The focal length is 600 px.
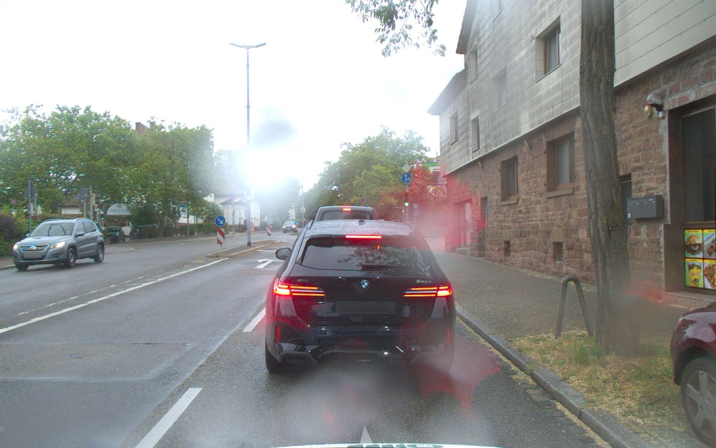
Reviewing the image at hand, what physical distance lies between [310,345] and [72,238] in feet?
60.7

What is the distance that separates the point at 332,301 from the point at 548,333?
3553mm

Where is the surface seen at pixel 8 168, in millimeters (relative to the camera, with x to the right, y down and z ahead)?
(-29568, -4082, 50025)

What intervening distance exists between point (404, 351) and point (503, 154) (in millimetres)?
14594

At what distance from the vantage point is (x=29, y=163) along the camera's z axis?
184ft

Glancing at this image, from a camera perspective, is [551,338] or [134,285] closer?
[551,338]

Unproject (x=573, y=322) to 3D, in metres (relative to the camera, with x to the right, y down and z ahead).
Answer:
(2.85, 1.33, 8.18)

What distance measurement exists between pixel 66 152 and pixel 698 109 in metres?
52.3

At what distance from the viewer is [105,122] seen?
57.8 metres

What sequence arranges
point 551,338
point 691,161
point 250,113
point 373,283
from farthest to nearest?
point 250,113, point 691,161, point 551,338, point 373,283

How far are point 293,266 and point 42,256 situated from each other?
18.1 meters

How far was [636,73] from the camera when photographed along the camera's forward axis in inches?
409

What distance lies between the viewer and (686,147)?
32.2 ft

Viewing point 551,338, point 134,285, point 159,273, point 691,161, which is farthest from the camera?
point 159,273

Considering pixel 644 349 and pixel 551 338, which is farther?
pixel 551 338

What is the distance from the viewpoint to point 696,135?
9670mm

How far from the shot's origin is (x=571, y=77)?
13.0 m

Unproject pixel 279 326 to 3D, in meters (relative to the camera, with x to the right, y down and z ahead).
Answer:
(-0.72, 0.86, 5.12)

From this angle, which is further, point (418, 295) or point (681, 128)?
point (681, 128)

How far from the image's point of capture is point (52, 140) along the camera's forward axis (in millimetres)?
51243

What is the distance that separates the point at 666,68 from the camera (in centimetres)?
993

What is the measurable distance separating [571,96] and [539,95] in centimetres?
197

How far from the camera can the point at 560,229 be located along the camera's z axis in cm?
1424
